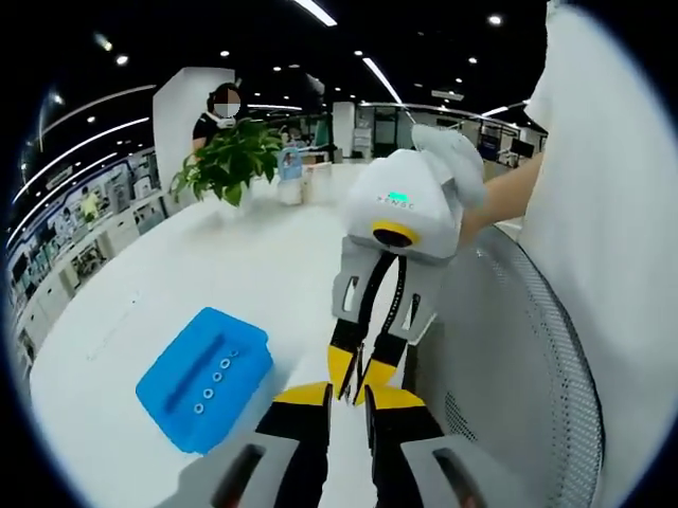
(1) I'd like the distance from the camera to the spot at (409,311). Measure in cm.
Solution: 15.6 centimeters
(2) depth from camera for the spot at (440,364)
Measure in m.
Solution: 0.243 meters
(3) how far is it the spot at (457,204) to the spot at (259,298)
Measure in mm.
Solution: 337 millimeters
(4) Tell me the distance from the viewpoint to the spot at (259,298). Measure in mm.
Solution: 355 millimeters
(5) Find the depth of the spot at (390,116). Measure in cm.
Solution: 417.9 centimeters
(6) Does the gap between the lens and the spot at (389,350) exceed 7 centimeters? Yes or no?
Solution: Yes
